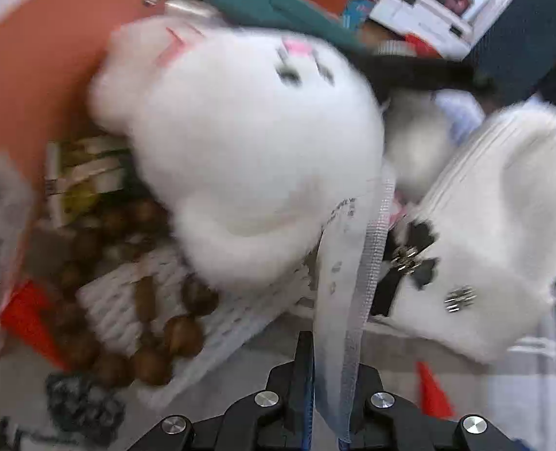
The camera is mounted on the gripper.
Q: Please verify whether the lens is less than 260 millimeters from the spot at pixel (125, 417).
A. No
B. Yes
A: B
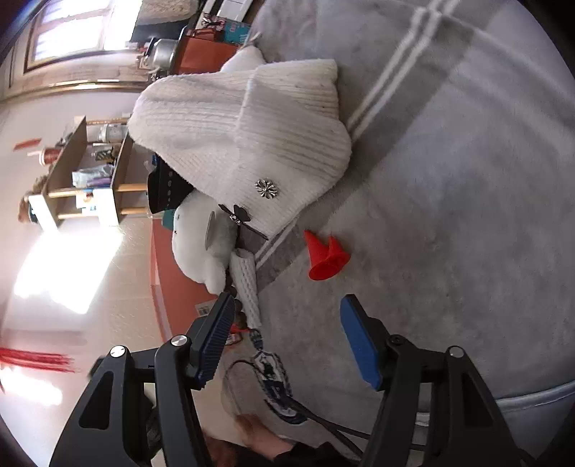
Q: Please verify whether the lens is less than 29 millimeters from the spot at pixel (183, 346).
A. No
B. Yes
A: A
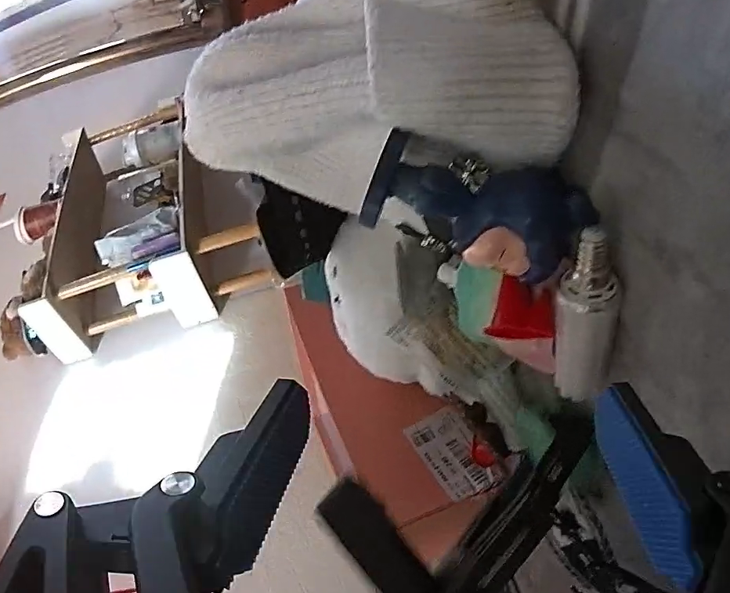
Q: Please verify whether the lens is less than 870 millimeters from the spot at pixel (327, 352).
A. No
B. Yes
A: B
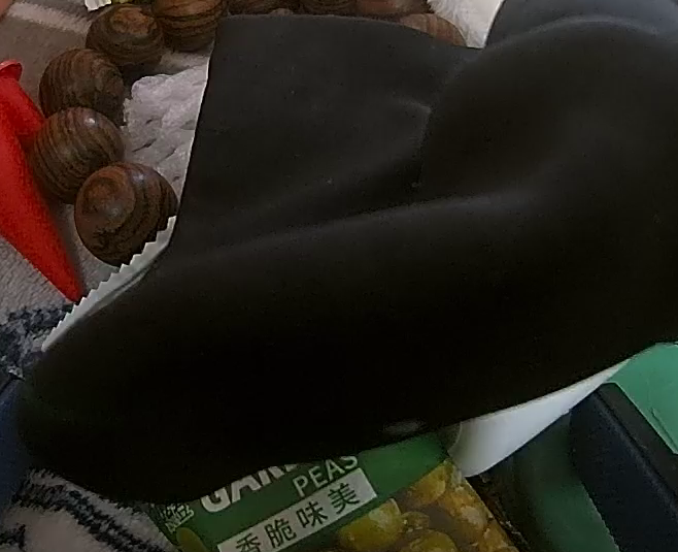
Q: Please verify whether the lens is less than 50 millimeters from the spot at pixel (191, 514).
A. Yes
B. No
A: B
